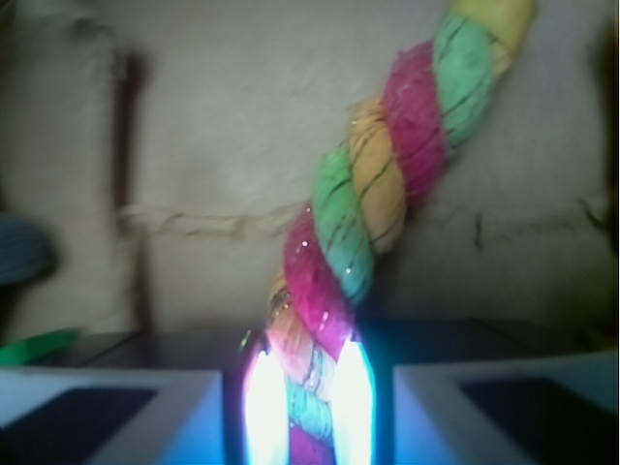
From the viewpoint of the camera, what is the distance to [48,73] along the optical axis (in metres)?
0.09

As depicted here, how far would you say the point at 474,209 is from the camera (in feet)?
0.23

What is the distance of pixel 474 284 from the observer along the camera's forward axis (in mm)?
71

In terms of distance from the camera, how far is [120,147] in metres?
0.08

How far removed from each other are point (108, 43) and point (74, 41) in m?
0.01

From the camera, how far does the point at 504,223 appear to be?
0.07m

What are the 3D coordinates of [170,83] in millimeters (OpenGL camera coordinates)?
(-31, 39, -79)

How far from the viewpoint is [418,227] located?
0.07 meters

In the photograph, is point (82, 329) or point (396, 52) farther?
point (82, 329)

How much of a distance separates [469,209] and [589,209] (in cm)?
2.7

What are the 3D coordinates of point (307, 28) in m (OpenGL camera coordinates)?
(0.003, 0.048, -0.072)

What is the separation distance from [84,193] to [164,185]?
0.03 meters

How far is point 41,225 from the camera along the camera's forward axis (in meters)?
0.09

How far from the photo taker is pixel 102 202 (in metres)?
0.09

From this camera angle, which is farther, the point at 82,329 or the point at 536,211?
the point at 82,329

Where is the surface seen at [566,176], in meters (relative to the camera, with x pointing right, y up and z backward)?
(0.060, 0.013, -0.065)

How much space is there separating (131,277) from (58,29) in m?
0.07

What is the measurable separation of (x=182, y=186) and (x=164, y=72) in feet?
0.10

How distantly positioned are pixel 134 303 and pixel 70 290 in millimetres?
22

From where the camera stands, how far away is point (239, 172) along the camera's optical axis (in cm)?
7.9
